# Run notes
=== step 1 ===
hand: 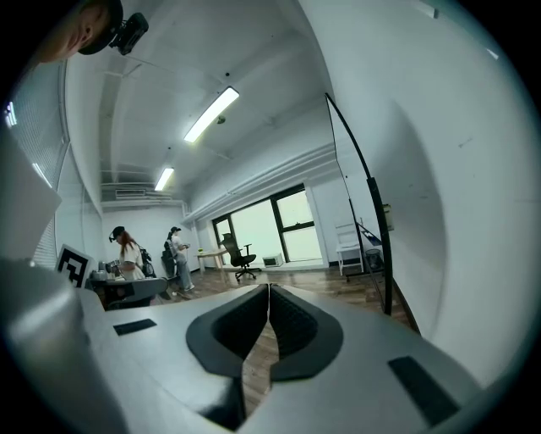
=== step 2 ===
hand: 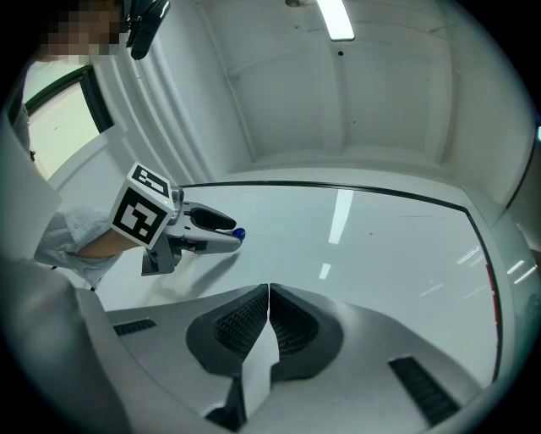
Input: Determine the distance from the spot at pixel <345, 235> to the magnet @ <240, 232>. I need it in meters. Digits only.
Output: 0.19
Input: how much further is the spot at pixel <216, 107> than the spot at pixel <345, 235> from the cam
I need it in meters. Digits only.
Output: 0.98
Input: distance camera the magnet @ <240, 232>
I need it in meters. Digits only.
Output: 0.24
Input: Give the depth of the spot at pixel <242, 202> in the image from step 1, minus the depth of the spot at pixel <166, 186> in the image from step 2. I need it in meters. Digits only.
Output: 3.21
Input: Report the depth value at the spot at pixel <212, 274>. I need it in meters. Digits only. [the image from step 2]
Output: 0.22
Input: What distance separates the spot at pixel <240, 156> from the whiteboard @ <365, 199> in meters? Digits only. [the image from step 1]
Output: 3.13
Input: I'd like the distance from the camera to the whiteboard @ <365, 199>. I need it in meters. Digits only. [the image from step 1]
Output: 0.71
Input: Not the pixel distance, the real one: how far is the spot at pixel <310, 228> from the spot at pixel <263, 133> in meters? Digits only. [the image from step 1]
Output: 2.46
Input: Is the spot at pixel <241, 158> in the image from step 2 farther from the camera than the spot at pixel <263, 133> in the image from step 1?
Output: no
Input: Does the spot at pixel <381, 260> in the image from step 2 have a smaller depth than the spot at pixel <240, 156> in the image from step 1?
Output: yes
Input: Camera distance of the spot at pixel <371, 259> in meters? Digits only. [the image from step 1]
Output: 1.73
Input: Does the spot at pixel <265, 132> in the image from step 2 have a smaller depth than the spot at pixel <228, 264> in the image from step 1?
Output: yes
